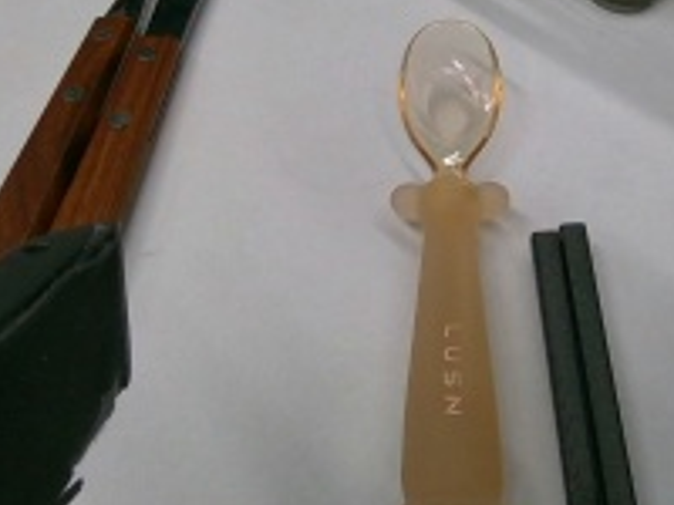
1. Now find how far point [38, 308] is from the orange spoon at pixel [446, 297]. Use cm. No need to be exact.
I get 9 centimeters.
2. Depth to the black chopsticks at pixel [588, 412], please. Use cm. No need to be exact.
14 centimeters or so.
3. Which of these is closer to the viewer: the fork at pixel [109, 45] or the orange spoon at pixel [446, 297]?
the orange spoon
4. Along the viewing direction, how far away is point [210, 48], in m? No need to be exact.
It's about 0.22 meters away.
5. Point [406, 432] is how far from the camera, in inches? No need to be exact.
Roughly 5 inches.
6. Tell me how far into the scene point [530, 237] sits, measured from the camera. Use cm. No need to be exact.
Looks like 16 centimeters.
